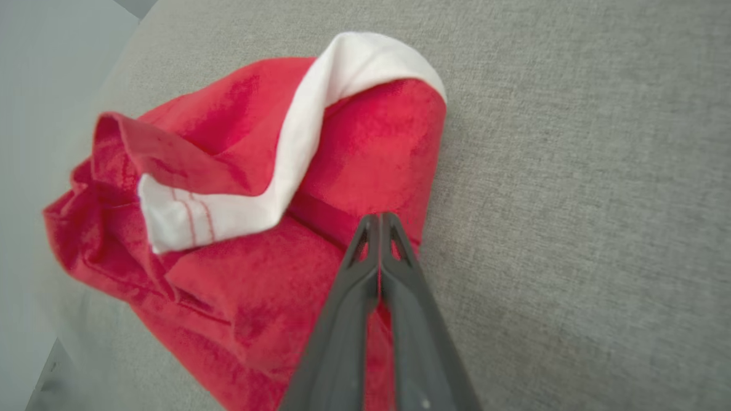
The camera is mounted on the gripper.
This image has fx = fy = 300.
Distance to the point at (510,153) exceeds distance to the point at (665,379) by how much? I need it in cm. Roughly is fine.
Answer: 4 cm
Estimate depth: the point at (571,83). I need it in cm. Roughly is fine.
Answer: 13 cm
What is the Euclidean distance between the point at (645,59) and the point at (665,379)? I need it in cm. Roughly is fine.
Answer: 12 cm
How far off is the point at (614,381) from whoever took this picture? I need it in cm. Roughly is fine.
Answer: 10 cm
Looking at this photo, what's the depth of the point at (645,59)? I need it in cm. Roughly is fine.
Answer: 12 cm
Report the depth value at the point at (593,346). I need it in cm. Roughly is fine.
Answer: 10 cm
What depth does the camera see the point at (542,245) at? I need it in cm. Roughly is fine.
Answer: 12 cm
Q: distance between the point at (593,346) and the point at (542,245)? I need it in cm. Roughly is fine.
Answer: 4 cm
